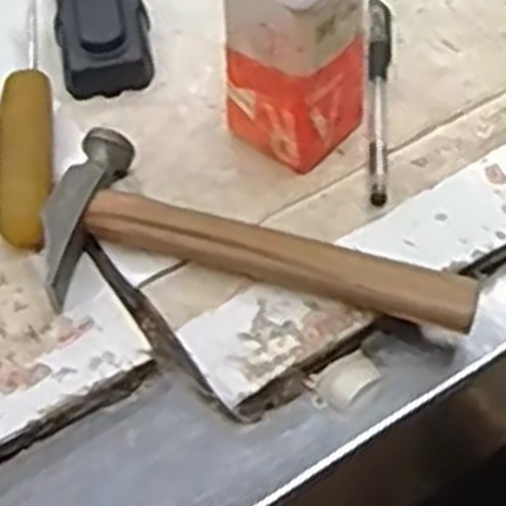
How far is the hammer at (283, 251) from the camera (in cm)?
47.5
